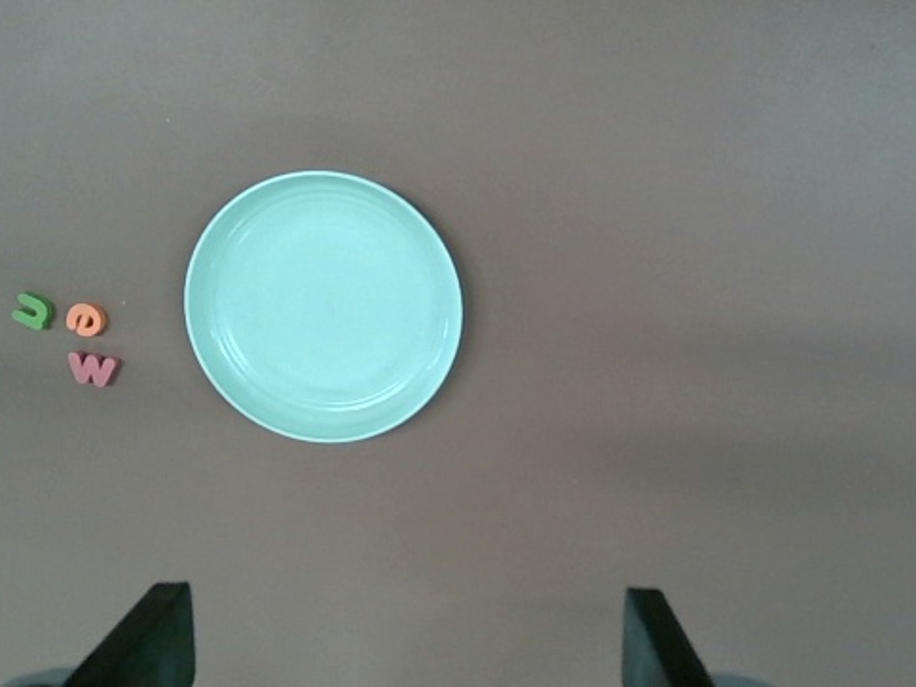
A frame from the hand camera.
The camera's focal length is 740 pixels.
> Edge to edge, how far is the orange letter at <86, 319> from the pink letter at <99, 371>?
0.016m
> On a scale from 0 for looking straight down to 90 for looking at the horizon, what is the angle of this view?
15 degrees
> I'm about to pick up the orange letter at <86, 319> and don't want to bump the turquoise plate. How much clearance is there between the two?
0.071m
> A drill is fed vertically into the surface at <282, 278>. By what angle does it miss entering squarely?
2 degrees
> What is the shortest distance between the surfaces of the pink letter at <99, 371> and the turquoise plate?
0.071m
